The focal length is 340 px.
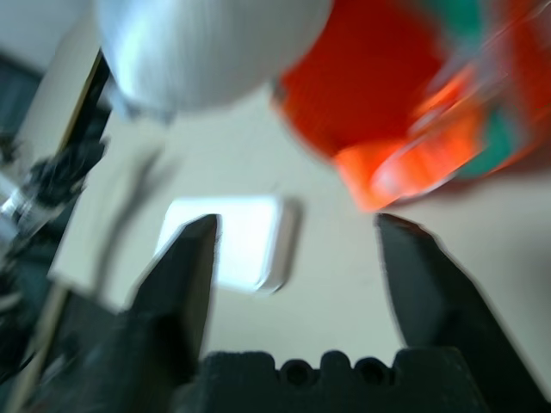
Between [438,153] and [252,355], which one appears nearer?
[252,355]

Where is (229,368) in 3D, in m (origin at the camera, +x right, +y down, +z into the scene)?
(-0.008, 0.030, 0.061)

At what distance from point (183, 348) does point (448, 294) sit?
0.064m

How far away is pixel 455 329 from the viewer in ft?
0.257

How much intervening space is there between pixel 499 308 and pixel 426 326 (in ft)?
0.473

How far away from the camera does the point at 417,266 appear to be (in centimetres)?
9.5

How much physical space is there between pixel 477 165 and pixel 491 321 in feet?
0.412

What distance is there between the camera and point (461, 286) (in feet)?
0.273

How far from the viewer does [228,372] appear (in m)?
0.060

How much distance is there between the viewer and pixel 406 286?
101 mm

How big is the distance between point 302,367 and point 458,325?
0.039 meters

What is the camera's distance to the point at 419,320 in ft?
0.299

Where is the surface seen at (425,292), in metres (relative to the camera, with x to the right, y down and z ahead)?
(0.041, 0.023, 0.089)

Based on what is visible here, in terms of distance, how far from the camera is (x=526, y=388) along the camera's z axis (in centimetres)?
6.3

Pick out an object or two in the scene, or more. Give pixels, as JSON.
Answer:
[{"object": "case", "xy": [228, 241]}]

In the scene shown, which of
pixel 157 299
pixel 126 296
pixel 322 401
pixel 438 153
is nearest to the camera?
pixel 322 401

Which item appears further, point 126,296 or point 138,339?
point 126,296

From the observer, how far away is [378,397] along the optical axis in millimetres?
57
